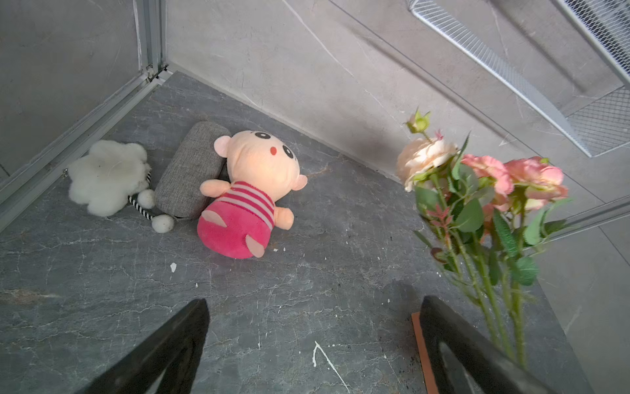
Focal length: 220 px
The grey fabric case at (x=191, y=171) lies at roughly 30.0 centimeters from the camera.
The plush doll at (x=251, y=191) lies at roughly 28.7 centimeters from the camera.
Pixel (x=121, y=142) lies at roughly 31.3 centimeters from the camera.
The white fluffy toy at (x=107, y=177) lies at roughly 25.2 centimeters from the camera.
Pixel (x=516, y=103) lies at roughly 45.8 centimeters from the camera.
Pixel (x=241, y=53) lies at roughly 43.5 centimeters from the camera.
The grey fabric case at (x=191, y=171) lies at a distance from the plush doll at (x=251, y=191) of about 9.0 centimeters.
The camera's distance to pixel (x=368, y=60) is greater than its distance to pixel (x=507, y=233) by 19.3 centimeters.
